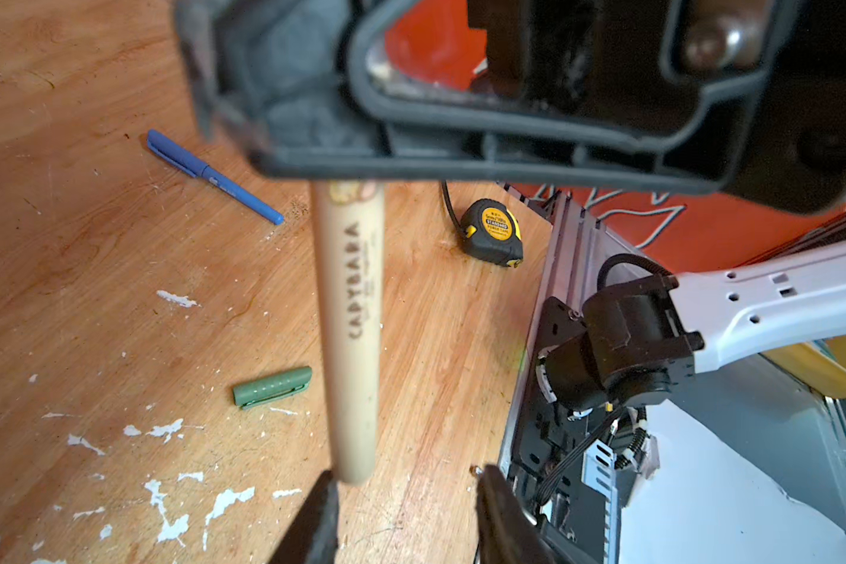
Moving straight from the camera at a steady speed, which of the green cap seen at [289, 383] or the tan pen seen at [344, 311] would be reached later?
the green cap
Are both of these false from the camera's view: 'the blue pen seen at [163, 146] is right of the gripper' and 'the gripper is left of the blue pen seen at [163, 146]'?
yes
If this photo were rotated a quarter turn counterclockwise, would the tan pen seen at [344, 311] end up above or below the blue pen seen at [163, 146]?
above
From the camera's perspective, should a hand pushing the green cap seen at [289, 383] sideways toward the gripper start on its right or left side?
left
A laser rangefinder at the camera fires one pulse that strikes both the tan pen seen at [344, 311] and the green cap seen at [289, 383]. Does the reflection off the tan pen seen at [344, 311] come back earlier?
yes
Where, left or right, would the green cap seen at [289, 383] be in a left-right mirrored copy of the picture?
right
